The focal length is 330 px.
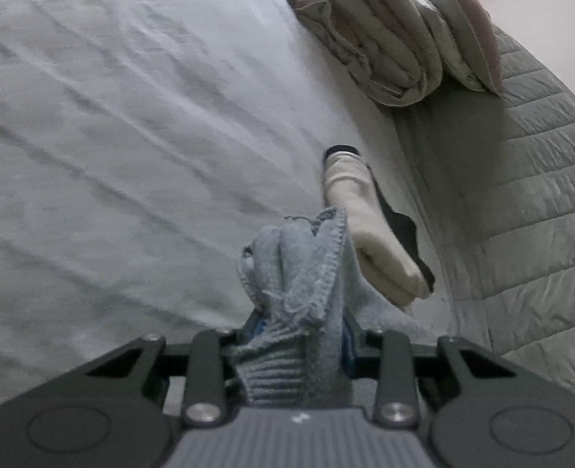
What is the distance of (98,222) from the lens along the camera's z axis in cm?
16.2

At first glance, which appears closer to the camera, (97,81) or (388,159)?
(97,81)

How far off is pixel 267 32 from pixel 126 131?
38.6cm

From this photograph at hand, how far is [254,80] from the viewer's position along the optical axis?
14.50 inches

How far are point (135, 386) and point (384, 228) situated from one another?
0.34 m

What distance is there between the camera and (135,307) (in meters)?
0.16

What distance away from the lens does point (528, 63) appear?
31.98 inches

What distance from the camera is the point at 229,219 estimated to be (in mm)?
249

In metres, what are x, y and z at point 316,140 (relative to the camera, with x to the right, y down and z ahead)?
(0.039, -0.126, 0.436)

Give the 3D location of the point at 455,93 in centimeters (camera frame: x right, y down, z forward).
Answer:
(53.6, -45.5, 89.6)

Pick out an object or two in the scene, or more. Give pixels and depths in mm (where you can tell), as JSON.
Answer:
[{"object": "quilted headboard", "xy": [548, 191], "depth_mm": 634}, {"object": "folded cream garment", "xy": [375, 244], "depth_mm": 344}, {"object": "pale bedsheet", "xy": [105, 124], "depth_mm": 183}, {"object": "grey knitted garment", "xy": [300, 275]}]

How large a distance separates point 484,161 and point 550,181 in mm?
194

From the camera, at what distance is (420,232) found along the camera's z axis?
25.49 inches

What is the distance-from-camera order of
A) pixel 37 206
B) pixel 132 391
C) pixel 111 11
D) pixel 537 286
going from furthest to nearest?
1. pixel 537 286
2. pixel 111 11
3. pixel 37 206
4. pixel 132 391

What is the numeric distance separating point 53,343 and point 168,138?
0.16 meters

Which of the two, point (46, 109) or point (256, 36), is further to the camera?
point (256, 36)

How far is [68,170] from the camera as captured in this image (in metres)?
0.15

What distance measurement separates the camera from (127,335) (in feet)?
0.49
